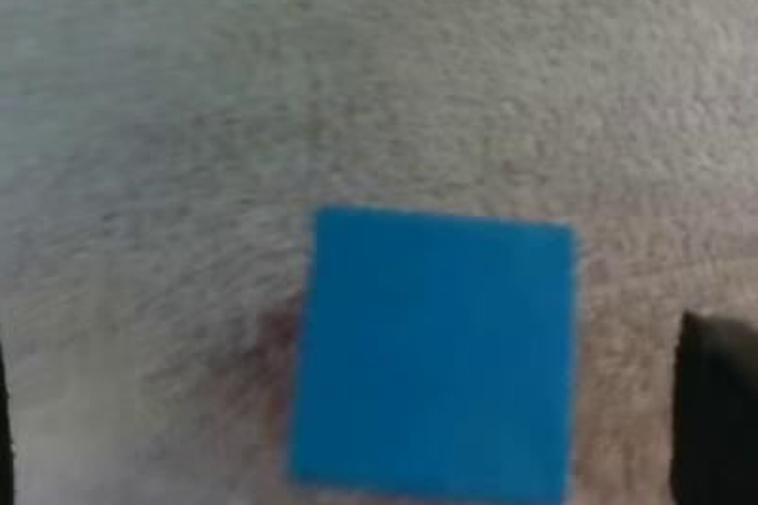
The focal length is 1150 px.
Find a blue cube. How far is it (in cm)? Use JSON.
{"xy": [435, 357], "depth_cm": 16.5}
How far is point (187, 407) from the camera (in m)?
0.238
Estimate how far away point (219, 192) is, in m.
0.256
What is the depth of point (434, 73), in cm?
26.6
